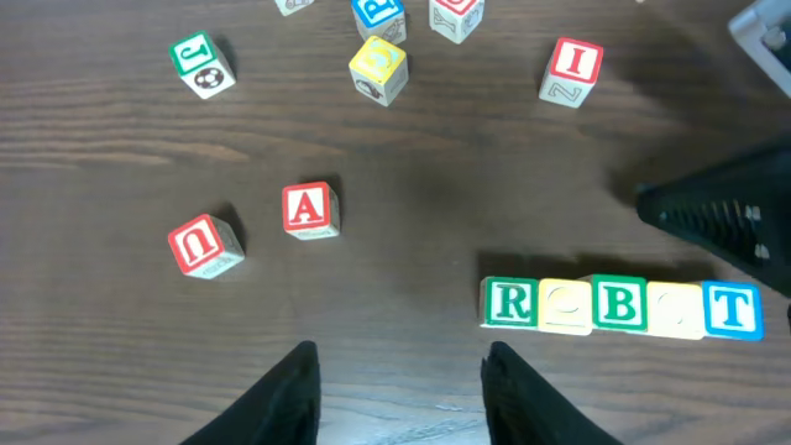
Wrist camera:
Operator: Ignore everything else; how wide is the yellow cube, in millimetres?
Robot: Measured across, the yellow cube comes to 40 mm.
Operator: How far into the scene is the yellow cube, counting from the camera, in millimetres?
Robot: The yellow cube is at a depth of 273 mm.
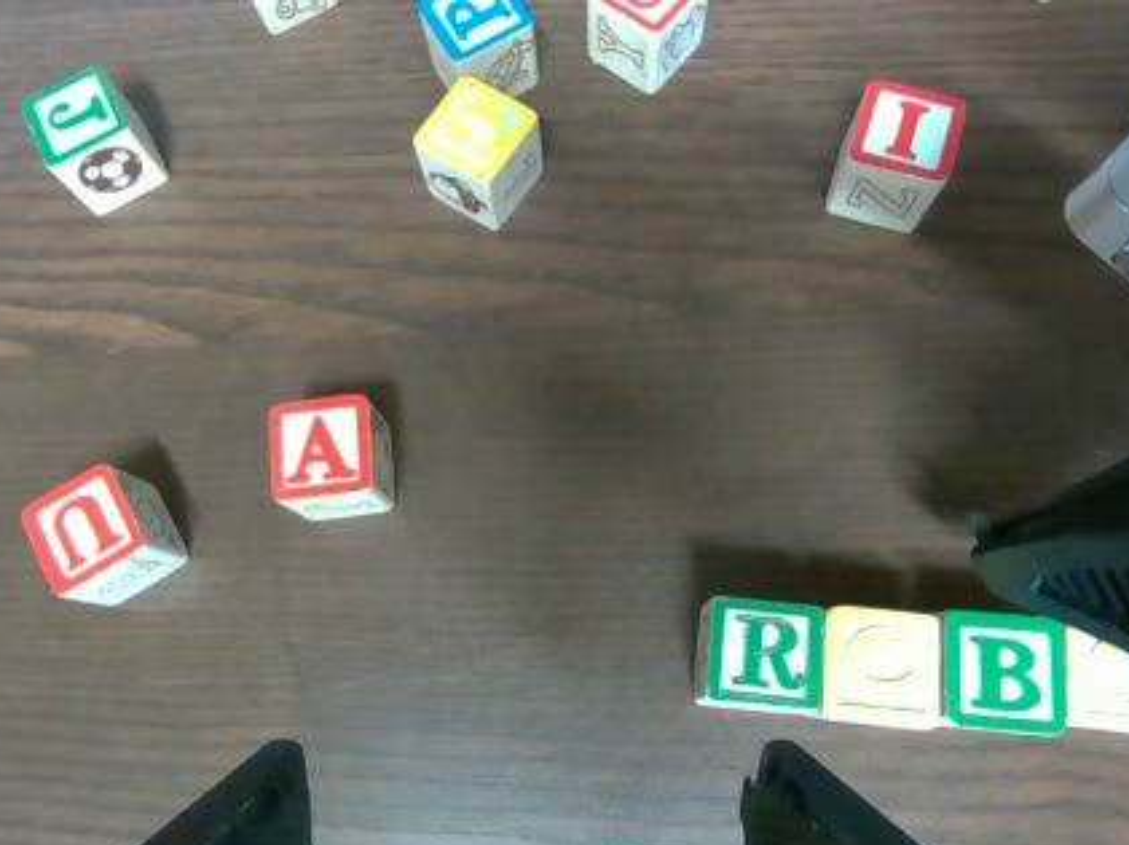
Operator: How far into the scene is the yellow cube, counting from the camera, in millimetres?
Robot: The yellow cube is at a depth of 273 mm.
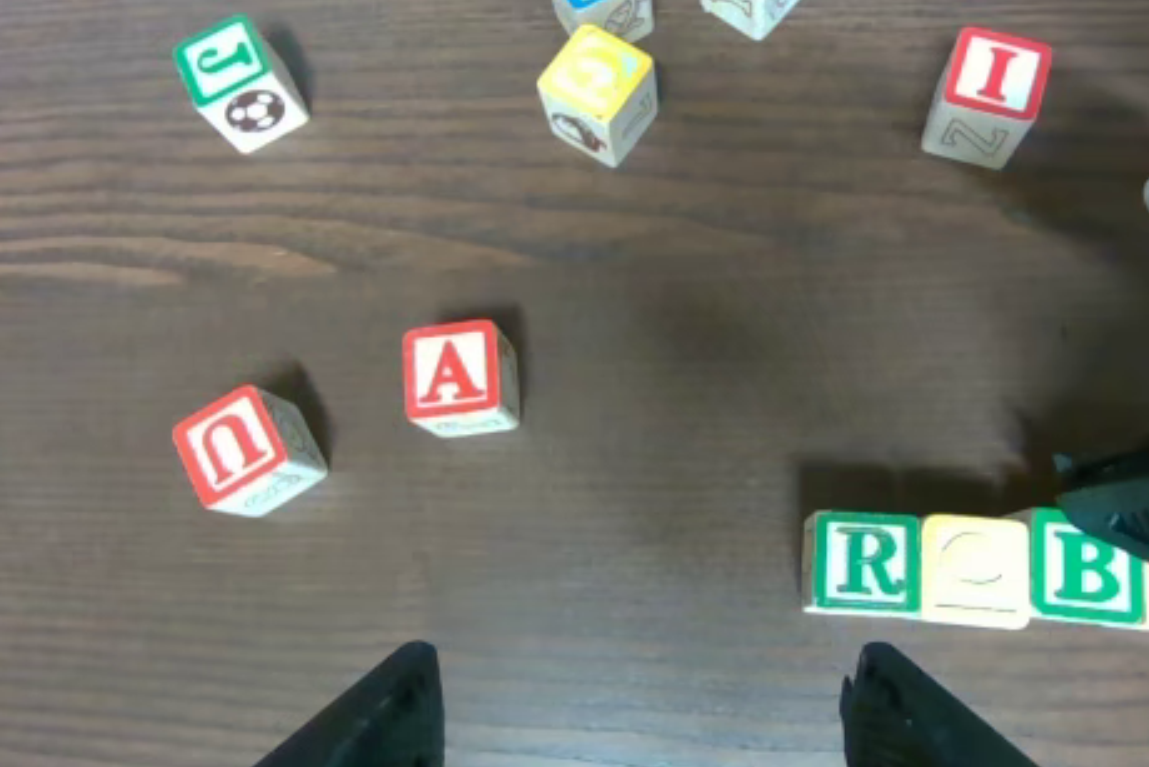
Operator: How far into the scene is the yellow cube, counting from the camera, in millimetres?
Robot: The yellow cube is at a depth of 273 mm.
